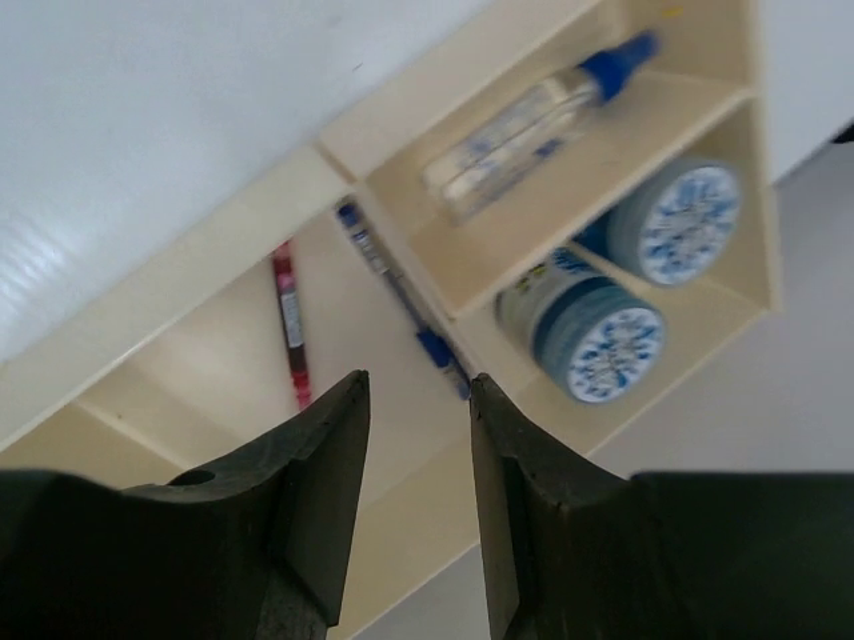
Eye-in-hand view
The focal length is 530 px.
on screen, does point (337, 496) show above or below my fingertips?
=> Below.
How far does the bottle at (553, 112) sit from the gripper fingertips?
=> 16 centimetres.
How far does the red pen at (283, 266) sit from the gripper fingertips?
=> 12 centimetres.
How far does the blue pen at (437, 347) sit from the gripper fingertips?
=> 15 centimetres.
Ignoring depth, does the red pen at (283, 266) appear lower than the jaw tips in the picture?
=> No.
